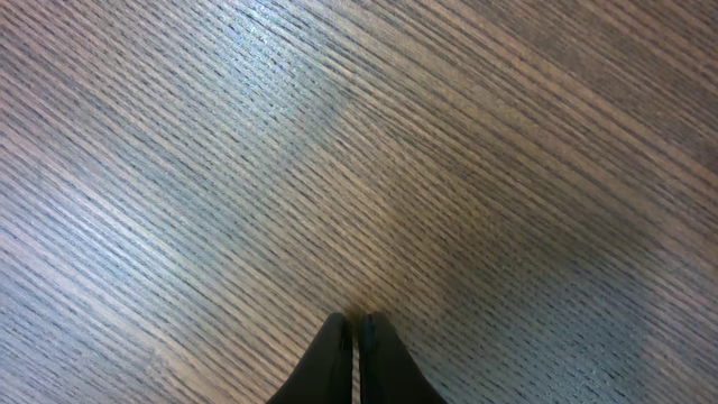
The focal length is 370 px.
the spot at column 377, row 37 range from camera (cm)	9
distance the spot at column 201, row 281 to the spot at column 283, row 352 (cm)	3
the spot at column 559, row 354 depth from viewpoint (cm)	10
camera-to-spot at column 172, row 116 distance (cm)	10
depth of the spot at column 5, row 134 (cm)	10
